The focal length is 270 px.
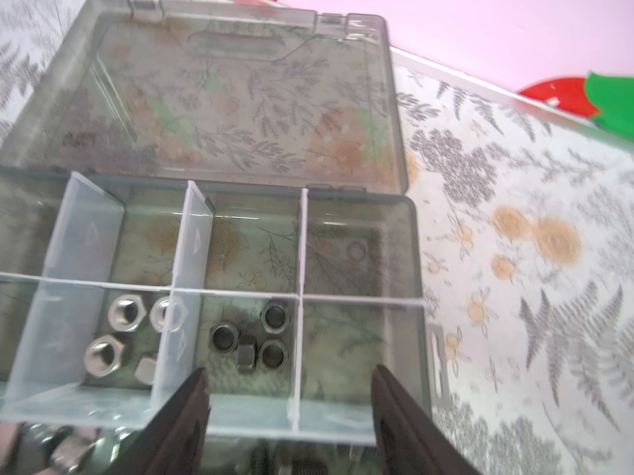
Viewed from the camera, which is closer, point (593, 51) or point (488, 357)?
point (488, 357)

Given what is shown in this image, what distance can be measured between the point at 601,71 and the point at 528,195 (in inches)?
5.17

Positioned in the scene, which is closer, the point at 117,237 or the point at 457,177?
the point at 117,237

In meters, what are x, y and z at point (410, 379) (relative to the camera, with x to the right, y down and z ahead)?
(0.057, 0.083, 0.175)

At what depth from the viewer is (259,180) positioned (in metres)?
0.231

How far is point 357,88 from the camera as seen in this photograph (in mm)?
270

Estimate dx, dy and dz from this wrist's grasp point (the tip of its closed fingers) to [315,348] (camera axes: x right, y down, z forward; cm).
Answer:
(0.7, 2.8, 10.5)

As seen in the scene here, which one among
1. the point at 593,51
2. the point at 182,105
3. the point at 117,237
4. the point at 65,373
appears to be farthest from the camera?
the point at 593,51

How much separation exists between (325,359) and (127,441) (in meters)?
0.136

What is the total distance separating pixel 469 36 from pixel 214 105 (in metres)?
0.262

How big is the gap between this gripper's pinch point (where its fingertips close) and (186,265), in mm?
104

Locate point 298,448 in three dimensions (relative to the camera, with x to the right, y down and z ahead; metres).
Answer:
(-0.014, 0.133, 0.181)

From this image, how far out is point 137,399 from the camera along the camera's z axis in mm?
161

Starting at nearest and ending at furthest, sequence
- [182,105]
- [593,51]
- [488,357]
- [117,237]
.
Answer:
1. [117,237]
2. [488,357]
3. [182,105]
4. [593,51]

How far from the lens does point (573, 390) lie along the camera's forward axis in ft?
0.726

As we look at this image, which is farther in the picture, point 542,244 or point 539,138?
point 539,138

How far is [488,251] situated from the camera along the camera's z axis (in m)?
0.242

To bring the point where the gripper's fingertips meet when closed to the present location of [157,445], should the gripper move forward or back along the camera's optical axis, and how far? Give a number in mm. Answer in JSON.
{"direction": "back", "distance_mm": 36}

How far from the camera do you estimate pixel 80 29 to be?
249mm

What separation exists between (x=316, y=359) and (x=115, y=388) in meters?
0.142

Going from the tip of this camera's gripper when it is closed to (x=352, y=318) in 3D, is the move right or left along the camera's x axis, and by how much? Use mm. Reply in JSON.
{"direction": "right", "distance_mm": 36}

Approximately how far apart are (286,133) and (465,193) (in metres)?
0.170

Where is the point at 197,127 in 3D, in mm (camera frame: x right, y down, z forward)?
(-112, -96, 236)

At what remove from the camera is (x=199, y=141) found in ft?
0.764

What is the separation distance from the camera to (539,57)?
10.96 inches

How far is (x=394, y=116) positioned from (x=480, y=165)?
89mm

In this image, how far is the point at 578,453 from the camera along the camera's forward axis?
0.210 metres
